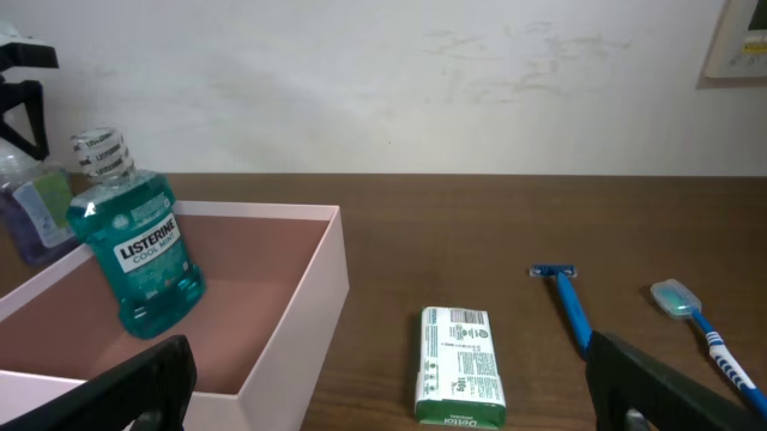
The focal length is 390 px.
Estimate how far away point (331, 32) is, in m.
0.544
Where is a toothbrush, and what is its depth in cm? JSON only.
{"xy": [677, 301], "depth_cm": 32.8}
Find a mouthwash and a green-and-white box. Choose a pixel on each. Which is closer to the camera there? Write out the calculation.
Mouthwash: pixel (124, 222), depth ≈ 28.6 cm
Green-and-white box: pixel (459, 388), depth ≈ 24.7 cm
Comparison: 24.7 < 28.6
Closer: green-and-white box
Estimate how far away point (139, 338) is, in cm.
33.8
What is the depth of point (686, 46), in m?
0.494
